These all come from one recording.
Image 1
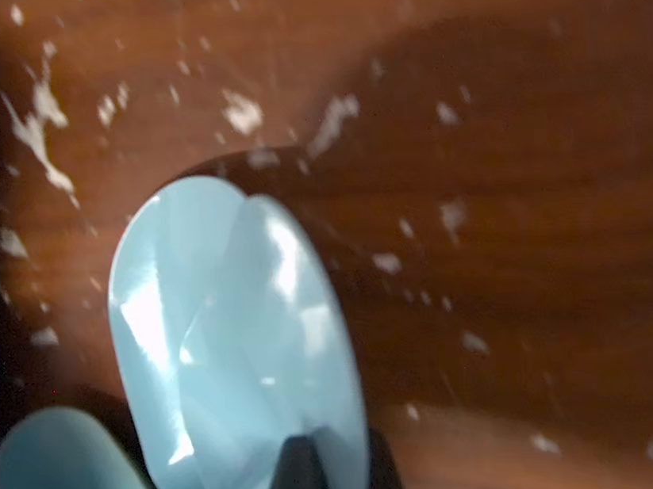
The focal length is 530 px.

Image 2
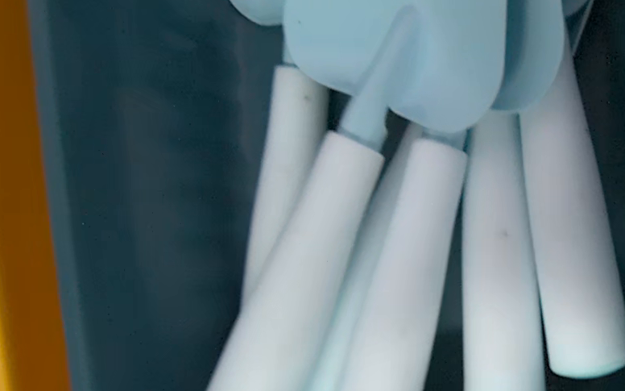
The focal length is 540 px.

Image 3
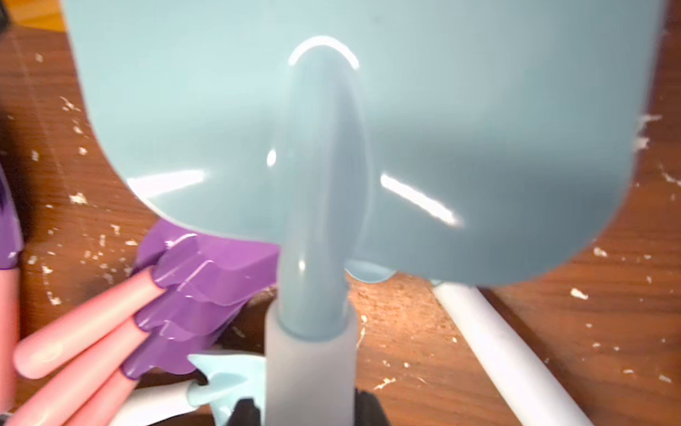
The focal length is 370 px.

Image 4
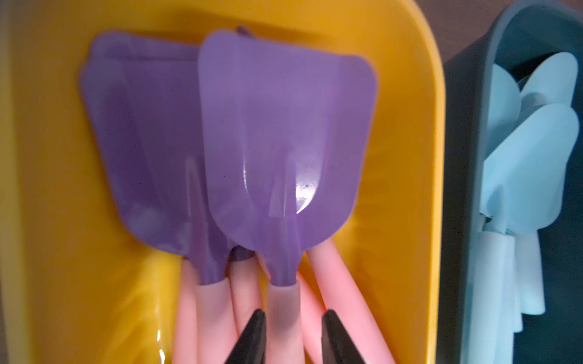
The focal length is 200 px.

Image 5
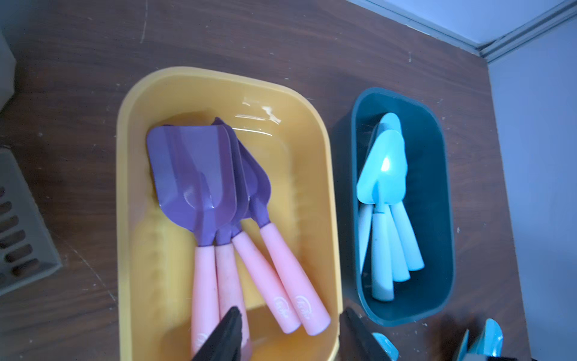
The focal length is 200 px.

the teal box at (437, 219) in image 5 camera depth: 29.7 centimetres
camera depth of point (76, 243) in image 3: 24.4 centimetres
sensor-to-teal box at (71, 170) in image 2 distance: 16.9 centimetres
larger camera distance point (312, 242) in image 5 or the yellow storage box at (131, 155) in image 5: point (312, 242) in image 5
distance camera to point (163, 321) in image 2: 19.4 centimetres
